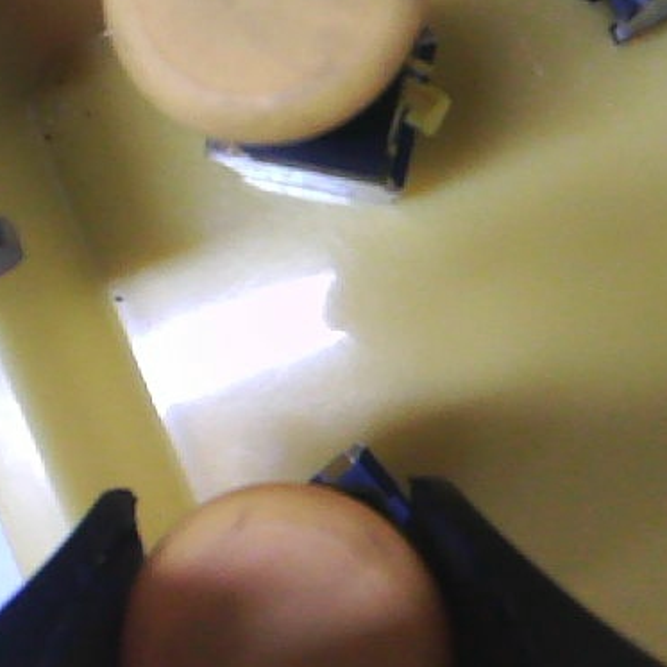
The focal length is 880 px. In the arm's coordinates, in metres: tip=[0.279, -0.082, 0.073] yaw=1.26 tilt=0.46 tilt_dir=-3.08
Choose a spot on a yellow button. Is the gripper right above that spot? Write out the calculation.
Yellow button: at (263, 20)
Spot straight below the gripper: (290, 555)
Gap right in the picture ≈ 0.003 m
Gap up in the picture ≈ 0.063 m
Picture right, in the arm's axes = (cos(yaw), sin(yaw)) = (cos(1.26), sin(1.26)) = (0.306, 0.952)
Picture up, in the arm's axes = (-sin(yaw), cos(yaw)) = (-0.952, 0.306)
Move = gap right × picture right + gap up × picture up = 0.003 × (0.306, 0.952) + 0.063 × (-0.952, 0.306) = (-0.059, 0.022) m
Target = tip + move = (0.279, -0.082) + (-0.059, 0.022) = (0.220, -0.060) m
Distance to move = √((-0.059)² + 0.022²) = 0.063 m
Lined up (within 0.02 m)? 0.063 ≥ 0.02, so no
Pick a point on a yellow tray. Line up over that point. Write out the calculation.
Yellow tray: at (589, 326)
Spot straight below the gripper: (290, 555)
Gap right in the picture ≈ 0.048 m
Gap up in the picture ≈ 0.031 m
Picture right, in the arm's axes = (cos(yaw), sin(yaw)) = (cos(1.26), sin(1.26)) = (0.306, 0.952)
Picture up, in the arm's axes = (-sin(yaw), cos(yaw)) = (-0.952, 0.306)
Move = gap right × picture right + gap up × picture up = 0.048 × (0.306, 0.952) + 0.031 × (-0.952, 0.306) = (-0.015, 0.055) m
Target = tip + move = (0.279, -0.082) + (-0.015, 0.055) = (0.264, -0.027) m
Distance to move = √((-0.015)² + 0.055²) = 0.057 m
Lined up already (within 0.02 m)? 0.057 ≥ 0.02, so no
